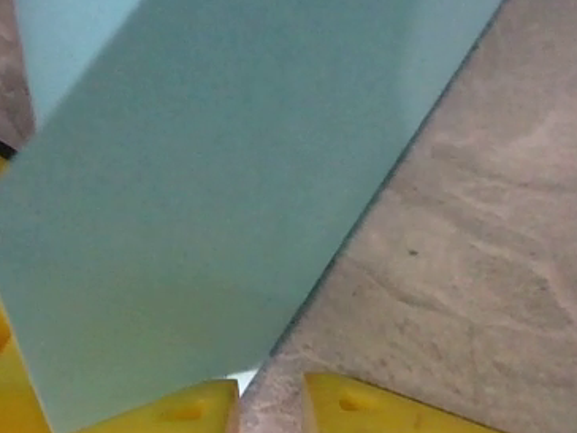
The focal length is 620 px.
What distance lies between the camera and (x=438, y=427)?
0.248ft

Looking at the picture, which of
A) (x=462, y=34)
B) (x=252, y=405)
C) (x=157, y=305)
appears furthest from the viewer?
(x=252, y=405)

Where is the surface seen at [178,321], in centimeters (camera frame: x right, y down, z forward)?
(-1.6, 1.5, 9.1)

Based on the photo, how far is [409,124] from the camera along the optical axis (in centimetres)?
7.6

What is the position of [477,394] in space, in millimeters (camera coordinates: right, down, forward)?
(23, 22, 79)

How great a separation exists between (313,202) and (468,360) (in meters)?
0.028

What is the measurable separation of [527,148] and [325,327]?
0.041 m

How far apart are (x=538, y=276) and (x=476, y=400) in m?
0.019

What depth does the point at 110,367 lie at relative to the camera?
3.55 inches

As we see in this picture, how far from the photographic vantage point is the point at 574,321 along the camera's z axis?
2.70 inches

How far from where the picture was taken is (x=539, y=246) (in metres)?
0.069

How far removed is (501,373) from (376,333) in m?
0.018

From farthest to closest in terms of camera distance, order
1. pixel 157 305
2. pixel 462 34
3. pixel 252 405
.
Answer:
pixel 252 405
pixel 157 305
pixel 462 34

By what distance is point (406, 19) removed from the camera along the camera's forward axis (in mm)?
69

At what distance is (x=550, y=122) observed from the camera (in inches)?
2.55

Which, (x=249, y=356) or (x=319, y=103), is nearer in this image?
(x=319, y=103)

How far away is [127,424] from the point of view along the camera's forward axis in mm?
77

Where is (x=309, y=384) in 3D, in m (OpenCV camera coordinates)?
(0.003, 0.023, 0.089)

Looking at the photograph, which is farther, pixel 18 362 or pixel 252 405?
pixel 252 405

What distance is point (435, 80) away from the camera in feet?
0.235

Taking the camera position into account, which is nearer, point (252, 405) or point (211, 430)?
point (211, 430)

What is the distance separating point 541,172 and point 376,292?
0.029m
